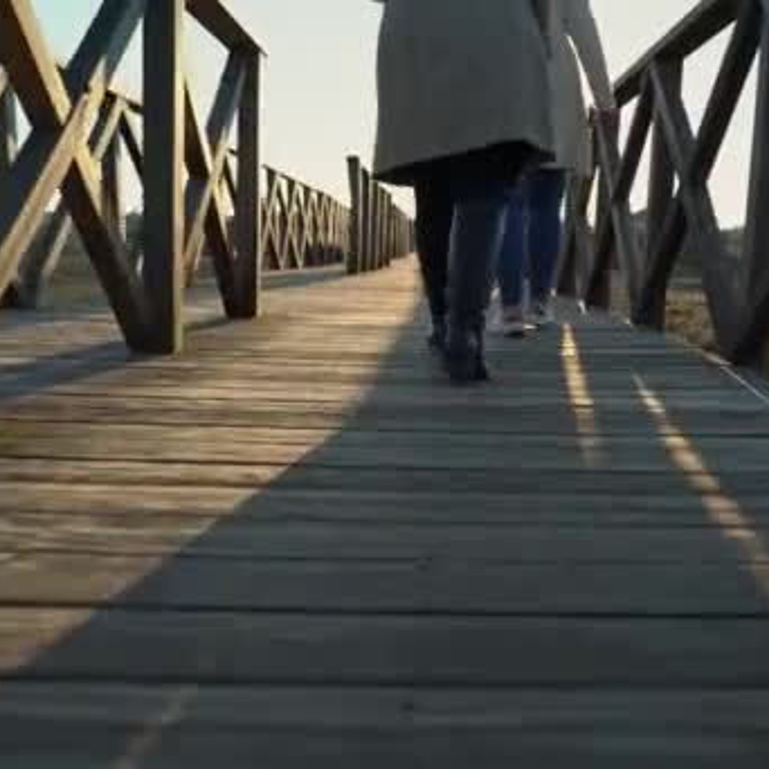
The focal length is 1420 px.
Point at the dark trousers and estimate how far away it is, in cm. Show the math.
Position in the image: (459, 246)
Opposite edges: (455, 327), (464, 185)
Apparent size = √((464 - 455)² + (327 - 185)²) = 142 px
Real size ≈ 36.2 cm
Depth = focal length · real size / apparent size = 1420 · 36.2 / 142 = 362.0 cm
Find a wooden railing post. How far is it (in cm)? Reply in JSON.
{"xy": [767, 176], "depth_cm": 383.1}
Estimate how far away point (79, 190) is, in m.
3.379
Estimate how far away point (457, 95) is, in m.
3.507
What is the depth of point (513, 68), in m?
3.502
